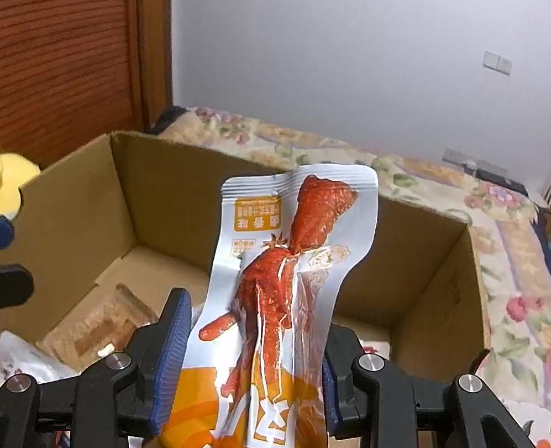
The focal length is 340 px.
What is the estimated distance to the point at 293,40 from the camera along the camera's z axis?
5.583 ft

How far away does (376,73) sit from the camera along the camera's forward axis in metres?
1.66

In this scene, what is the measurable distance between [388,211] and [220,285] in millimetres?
146

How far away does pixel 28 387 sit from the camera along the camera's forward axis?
0.06 m

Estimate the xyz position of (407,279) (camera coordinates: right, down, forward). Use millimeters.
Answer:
(103, 44, 250)

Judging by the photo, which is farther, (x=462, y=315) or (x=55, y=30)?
(x=55, y=30)

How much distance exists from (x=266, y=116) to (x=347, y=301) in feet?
6.23

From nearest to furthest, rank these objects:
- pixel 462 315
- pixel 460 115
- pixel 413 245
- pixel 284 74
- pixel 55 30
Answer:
pixel 462 315 → pixel 413 245 → pixel 55 30 → pixel 460 115 → pixel 284 74

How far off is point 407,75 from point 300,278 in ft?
6.05

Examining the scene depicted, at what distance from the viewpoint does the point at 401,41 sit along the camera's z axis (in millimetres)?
1516

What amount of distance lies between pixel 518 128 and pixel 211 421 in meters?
2.09

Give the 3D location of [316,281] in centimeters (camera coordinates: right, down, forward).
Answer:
(1.4, 1.9, 11.1)

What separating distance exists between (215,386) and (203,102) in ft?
7.34

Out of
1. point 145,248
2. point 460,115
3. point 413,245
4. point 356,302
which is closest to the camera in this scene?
point 413,245

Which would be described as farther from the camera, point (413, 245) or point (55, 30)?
point (55, 30)

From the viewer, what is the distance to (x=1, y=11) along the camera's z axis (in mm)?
480

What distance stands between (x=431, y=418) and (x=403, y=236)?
0.578ft

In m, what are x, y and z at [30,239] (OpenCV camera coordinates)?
(-0.183, 0.014, 0.208)

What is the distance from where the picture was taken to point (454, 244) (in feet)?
0.72

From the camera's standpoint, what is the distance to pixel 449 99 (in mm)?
1600

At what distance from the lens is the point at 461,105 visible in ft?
5.23

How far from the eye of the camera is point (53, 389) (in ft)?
0.21

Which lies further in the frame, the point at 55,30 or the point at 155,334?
the point at 55,30
